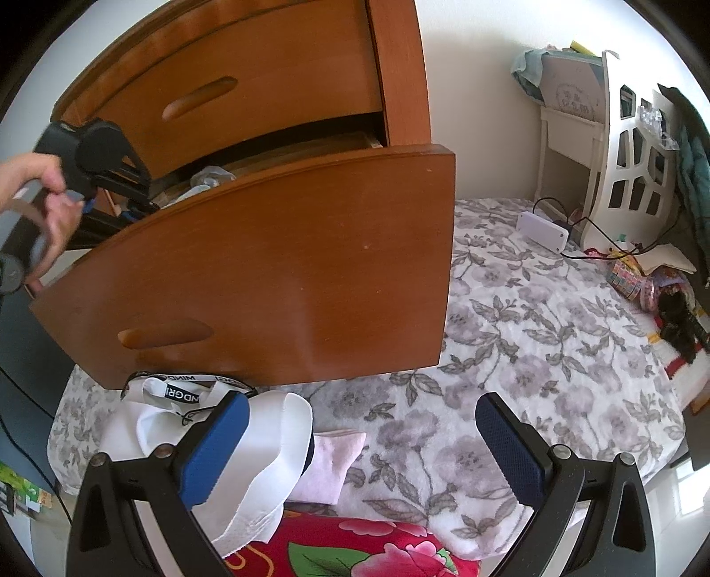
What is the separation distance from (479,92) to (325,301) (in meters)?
0.67

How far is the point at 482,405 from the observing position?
9.9 centimetres

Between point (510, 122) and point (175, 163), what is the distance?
715mm

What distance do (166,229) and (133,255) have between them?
3.2 centimetres

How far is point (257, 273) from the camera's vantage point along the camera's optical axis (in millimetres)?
123

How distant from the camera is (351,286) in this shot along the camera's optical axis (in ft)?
0.43

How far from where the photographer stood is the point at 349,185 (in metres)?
0.10

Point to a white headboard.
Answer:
(634, 169)

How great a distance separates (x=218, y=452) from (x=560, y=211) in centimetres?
77.1

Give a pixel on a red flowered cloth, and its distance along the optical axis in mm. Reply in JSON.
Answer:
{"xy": [355, 546], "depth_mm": 111}

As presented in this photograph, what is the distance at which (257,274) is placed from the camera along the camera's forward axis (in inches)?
4.88

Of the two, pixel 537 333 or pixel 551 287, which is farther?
pixel 551 287

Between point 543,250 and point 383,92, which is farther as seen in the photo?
point 543,250

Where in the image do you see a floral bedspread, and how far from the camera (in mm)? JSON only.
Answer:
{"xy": [532, 355], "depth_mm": 304}

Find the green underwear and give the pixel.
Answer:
(194, 191)

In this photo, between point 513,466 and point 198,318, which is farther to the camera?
point 198,318

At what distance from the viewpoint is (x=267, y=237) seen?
0.11 meters

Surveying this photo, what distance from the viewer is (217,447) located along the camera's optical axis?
0.255 ft

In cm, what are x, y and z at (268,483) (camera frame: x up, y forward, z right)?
(-10.3, 13.5, -5.5)

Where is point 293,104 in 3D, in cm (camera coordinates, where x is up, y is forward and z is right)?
(21.0, 21.0, -6.7)

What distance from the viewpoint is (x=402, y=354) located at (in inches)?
6.89
